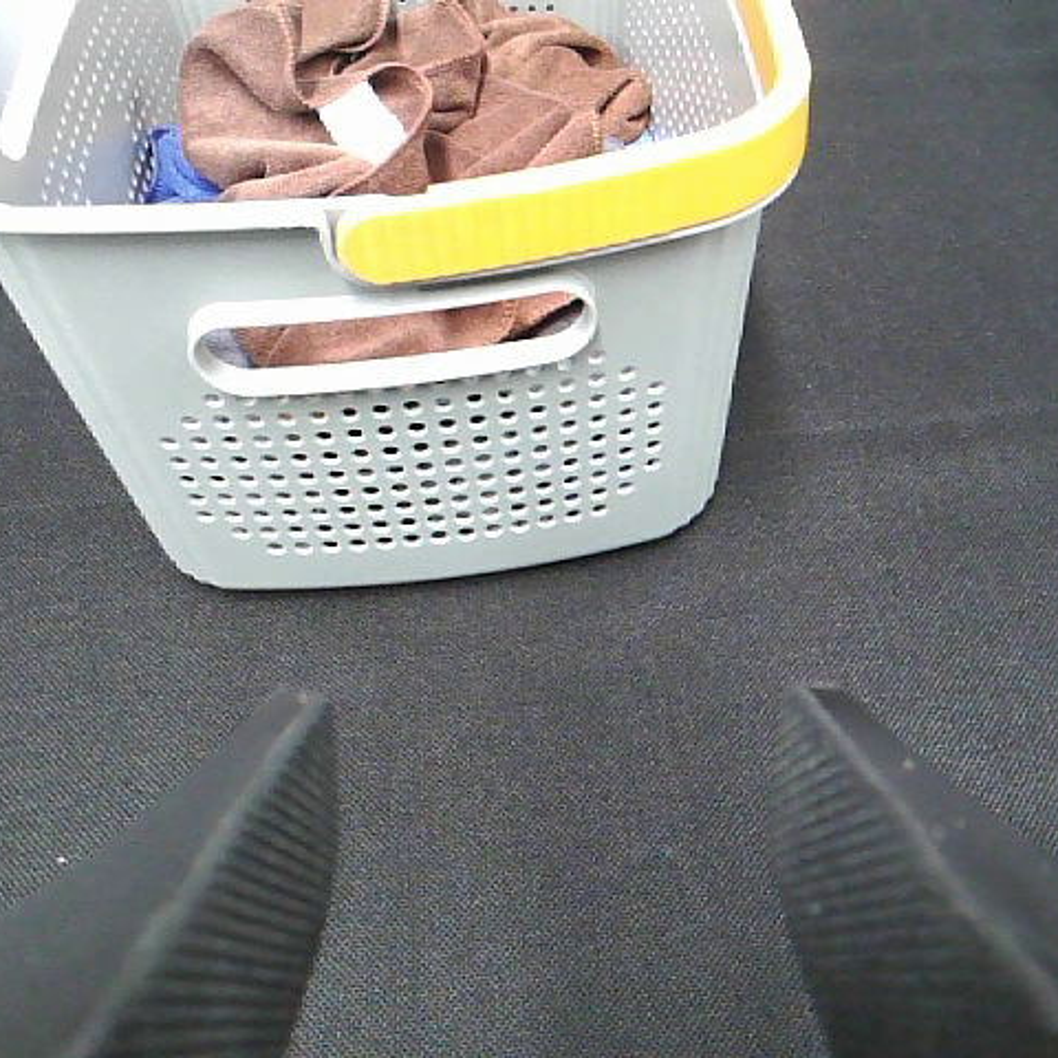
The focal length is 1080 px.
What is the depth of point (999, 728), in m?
0.385
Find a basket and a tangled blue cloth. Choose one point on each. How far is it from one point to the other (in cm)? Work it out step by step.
Basket: pixel (569, 441), depth ≈ 38.3 cm
Tangled blue cloth: pixel (179, 181), depth ≈ 49.0 cm
Offset in the image plane ≈ 21.0 cm
Depth offset = 49.0 − 38.3 = 10.7 cm
Straight-line distance = √(offset in the image plane² + depth offset²) = √(21.0² + 10.7²) = 23.6 cm
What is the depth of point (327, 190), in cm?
42.8
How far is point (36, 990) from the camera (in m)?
0.066
